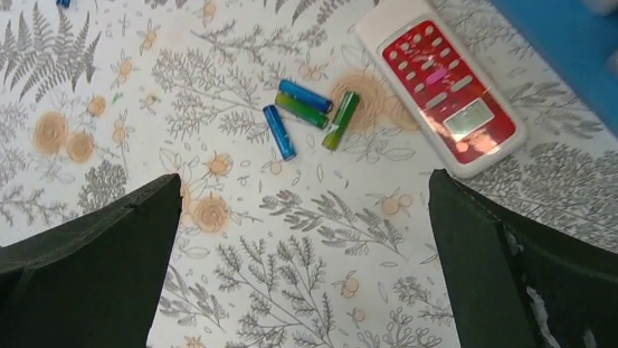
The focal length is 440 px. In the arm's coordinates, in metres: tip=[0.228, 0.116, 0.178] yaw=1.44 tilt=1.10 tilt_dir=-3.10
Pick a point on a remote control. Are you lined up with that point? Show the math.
Remote control: at (463, 115)
Where the gripper would land if lowered vertically: (381, 200)
Error right in the picture ~ 0.056 m
Error up in the picture ~ 0.052 m
Picture right, in the arm's axes = (cos(yaw), sin(yaw)) = (cos(1.44), sin(1.44)) = (0.130, 0.991)
Picture up, in the arm's axes = (-sin(yaw), cos(yaw)) = (-0.991, 0.130)
Move = error right * picture right + error up * picture up = 0.056 * (0.130, 0.991) + 0.052 * (-0.991, 0.130) = (-0.044, 0.062) m
Goal = tip + move = (0.228, 0.116) + (-0.044, 0.062) = (0.184, 0.178) m
Distance to move = sqrt((-0.044)**2 + 0.062**2) = 0.076 m
Lined up (within 0.02 m)? 0.076 >= 0.02, so no
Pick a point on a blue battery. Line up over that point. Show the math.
Blue battery: at (310, 99)
Where the gripper would land if lowered vertically: (381, 200)
Error right in the picture ~ -0.049 m
Error up in the picture ~ 0.072 m
Picture right, in the arm's axes = (cos(yaw), sin(yaw)) = (cos(1.44), sin(1.44)) = (0.130, 0.991)
Picture up, in the arm's axes = (-sin(yaw), cos(yaw)) = (-0.991, 0.130)
Move = error right * picture right + error up * picture up = -0.049 * (0.130, 0.991) + 0.072 * (-0.991, 0.130) = (-0.078, -0.039) m
Goal = tip + move = (0.228, 0.116) + (-0.078, -0.039) = (0.150, 0.077) m
Distance to move = sqrt((-0.078)**2 + (-0.039)**2) = 0.087 m
Lined up to begin with (within 0.02 m)? 0.087 >= 0.02, so no
